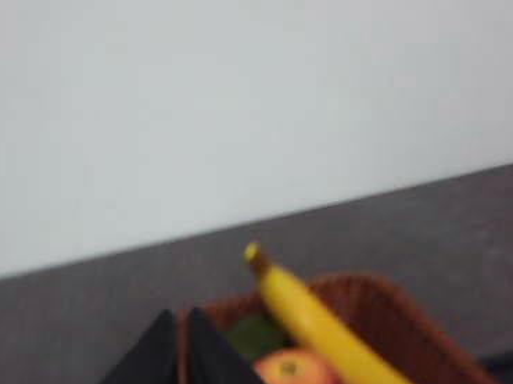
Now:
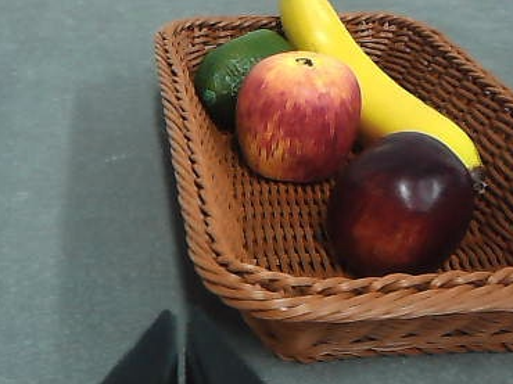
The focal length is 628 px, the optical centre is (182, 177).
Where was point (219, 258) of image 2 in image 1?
out of view
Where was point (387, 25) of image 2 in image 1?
[355, 284]
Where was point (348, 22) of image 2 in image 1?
[321, 288]
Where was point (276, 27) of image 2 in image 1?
[260, 309]
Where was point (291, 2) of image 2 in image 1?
[268, 292]
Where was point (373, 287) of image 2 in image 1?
out of view
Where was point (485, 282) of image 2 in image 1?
out of view
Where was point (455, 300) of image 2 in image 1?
out of view
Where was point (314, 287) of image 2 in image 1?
out of view
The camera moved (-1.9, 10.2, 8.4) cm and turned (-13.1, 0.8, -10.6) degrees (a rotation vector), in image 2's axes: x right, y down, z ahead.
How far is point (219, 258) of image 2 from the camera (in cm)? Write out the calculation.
Match in image 1: out of view, so can't triangulate
Depth: about 22.7 cm
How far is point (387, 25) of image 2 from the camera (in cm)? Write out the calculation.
Match in image 1: (355, 284)
Lens distortion: small
Corrected for the turn = (355, 284) rotated by (13.1, -0.8, 10.6) degrees = (334, 169)
Parallax in y = 169 - 25 = 144 px
Pixels from centre = 169 - 177 = -8 px
Depth = (focal length * move down - pixels from centre * move ahead) / parallax = (628 * 10.2 - (-8) * 8.4) / 144 = (6405.6 - (-67.2)) / 144 = 6472.8 / 144 = 45.0 cm
